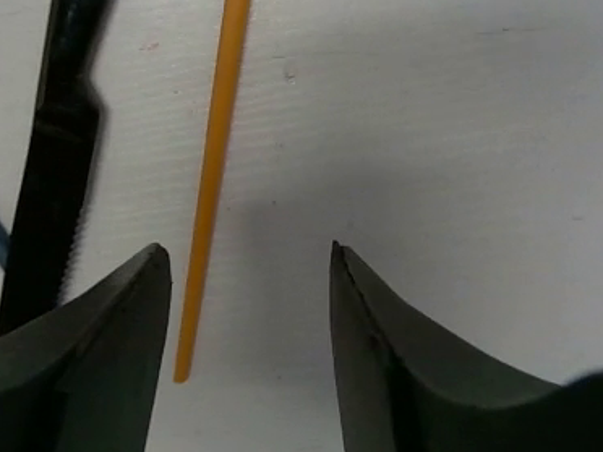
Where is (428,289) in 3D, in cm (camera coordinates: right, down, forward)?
(3.9, 1.9, 20.0)

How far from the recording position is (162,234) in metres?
0.196

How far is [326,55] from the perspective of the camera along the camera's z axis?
0.174 meters

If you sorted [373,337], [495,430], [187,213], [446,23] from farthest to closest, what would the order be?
1. [187,213]
2. [446,23]
3. [373,337]
4. [495,430]

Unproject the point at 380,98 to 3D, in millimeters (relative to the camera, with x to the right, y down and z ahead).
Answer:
(22, -36, 178)

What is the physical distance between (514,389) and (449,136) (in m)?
0.120

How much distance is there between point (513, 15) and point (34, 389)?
0.151 m

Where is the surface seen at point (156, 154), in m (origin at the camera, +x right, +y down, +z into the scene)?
(-0.043, -0.021, 0.187)

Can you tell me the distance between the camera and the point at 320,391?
0.708 ft

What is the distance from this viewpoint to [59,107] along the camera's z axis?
178mm

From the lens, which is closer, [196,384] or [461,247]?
[461,247]

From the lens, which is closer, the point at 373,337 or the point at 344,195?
the point at 373,337

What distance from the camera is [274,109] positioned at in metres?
0.181

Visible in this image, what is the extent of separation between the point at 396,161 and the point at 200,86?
0.060m

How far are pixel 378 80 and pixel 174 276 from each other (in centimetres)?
8.8

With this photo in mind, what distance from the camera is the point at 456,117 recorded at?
0.589ft

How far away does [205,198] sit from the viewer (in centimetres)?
19.1

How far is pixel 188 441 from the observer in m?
0.226

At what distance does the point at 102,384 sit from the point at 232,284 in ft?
0.368

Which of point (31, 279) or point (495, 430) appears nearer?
point (495, 430)

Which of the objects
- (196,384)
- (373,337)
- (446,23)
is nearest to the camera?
(373,337)

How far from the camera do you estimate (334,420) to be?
22.0 centimetres

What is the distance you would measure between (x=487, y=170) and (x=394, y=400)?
12.7 cm
